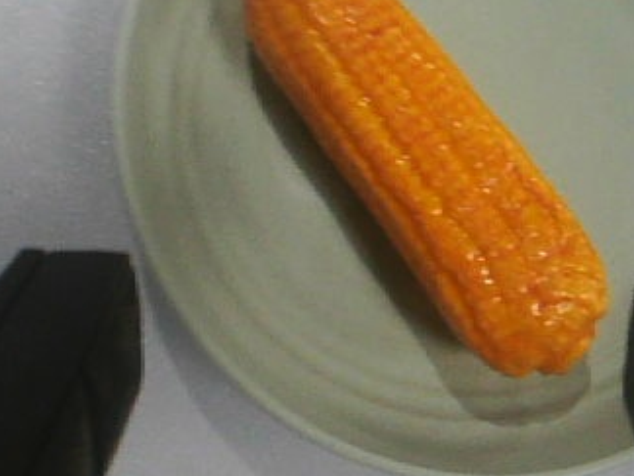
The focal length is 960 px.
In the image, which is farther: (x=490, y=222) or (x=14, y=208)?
(x=14, y=208)

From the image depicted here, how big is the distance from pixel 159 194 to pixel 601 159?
0.127 metres

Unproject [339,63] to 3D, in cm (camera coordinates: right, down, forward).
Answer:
(0.5, -4.2, 23.3)

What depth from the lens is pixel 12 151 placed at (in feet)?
0.858

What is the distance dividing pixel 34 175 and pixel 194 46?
5.4cm

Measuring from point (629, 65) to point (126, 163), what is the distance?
0.151 metres

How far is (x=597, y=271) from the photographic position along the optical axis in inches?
9.04

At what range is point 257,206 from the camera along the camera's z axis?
26.0 centimetres

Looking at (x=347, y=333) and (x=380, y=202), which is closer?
(x=380, y=202)

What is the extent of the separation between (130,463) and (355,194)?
0.088 metres

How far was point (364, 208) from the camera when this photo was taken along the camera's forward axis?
0.869ft

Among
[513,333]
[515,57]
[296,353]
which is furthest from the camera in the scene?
[515,57]

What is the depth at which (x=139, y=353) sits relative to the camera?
4.43 inches

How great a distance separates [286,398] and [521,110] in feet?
0.351

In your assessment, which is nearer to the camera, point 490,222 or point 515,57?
point 490,222

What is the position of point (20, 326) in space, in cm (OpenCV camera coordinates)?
(-2.8, 0.8, 9.7)

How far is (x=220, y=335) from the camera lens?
237 millimetres

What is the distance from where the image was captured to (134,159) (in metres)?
0.239

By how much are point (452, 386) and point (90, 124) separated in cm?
12.0

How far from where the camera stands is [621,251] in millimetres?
272

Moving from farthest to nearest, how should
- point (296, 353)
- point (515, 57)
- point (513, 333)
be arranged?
point (515, 57) > point (296, 353) > point (513, 333)

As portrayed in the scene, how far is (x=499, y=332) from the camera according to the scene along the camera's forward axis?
0.745ft

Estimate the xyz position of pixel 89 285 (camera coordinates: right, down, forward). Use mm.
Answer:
(-23, 5, 103)
